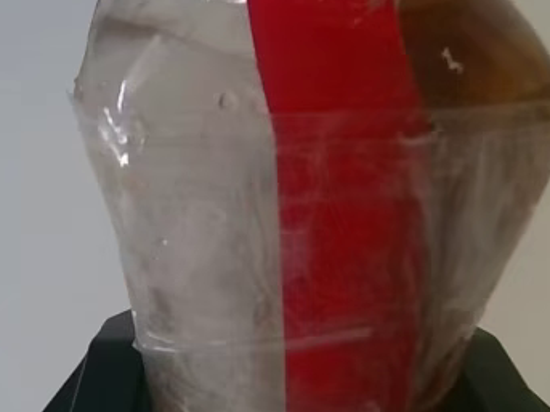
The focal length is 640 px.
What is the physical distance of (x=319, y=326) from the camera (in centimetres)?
6.2

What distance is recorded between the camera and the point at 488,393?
0.227 ft

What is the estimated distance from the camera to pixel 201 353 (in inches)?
2.55

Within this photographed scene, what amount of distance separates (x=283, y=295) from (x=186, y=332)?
0.44 inches

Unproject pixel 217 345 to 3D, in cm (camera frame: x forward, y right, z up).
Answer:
(6.4, -0.6, -1.4)

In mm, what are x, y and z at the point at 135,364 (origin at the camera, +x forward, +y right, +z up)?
(72, -16, -19)

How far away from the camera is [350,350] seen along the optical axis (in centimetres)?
6.3

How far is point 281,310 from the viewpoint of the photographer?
0.202 feet

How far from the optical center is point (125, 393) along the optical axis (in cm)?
6.8

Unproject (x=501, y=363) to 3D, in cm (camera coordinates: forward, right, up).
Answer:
(7.5, 2.6, -1.9)

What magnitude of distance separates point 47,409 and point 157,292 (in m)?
0.019

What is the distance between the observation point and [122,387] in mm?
69

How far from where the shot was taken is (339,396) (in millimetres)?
65

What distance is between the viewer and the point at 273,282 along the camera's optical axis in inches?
2.40
